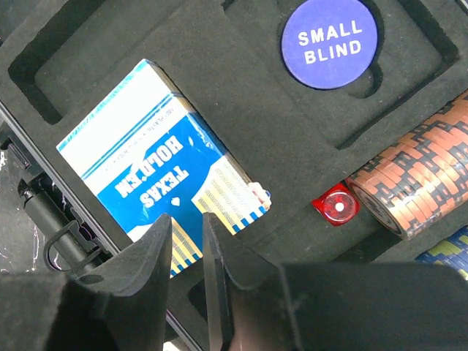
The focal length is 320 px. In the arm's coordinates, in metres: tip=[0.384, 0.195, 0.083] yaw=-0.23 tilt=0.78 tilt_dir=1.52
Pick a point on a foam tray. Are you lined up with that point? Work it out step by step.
Foam tray: pixel (49, 51)
Spot straight below the gripper: (187, 217)
Offset right in the picture ≈ -0.086 m
Offset up in the picture ≈ 0.089 m
Picture right, in the arm's axes = (cos(yaw), sin(yaw)) = (cos(-0.23), sin(-0.23)) = (0.974, -0.228)
Picture up, in the arm's axes = (-sin(yaw), cos(yaw)) = (0.228, 0.974)
Move = offset right × picture right + offset up × picture up = -0.086 × (0.974, -0.228) + 0.089 × (0.228, 0.974) = (-0.063, 0.106) m
New position = tip + move = (0.384, 0.195) + (-0.063, 0.106) = (0.321, 0.301) m
Length of the move = √((-0.063)² + 0.106²) = 0.123 m
Lined up (within 0.02 m)? 0.123 ≥ 0.02, so no
